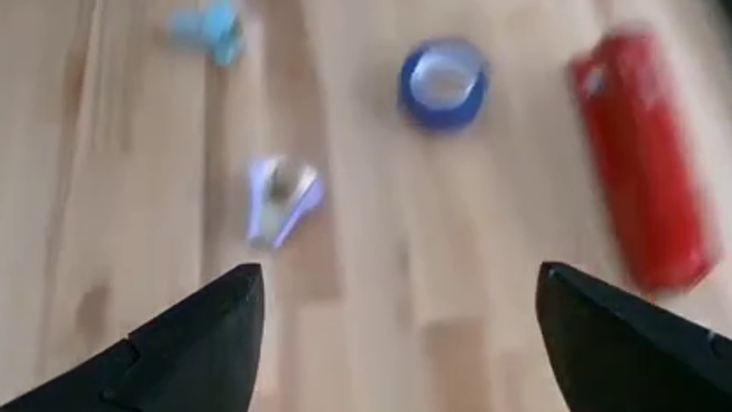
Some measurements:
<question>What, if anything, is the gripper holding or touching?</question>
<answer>The gripper does not appear to be holding anything.</answer>
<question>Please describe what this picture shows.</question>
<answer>The picture is a blurry view of a light wooden surface with a blue ring-shaped roll, an elongated red object, a small purple and silver object and a small light blue object, with two dark gripper fingers at the lower edge.</answer>
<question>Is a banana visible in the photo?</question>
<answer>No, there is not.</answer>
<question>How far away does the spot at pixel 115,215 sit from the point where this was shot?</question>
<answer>Its depth is about 370 mm.</answer>
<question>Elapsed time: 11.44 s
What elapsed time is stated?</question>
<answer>The stated elapsed time is 11.44 s.</answer>
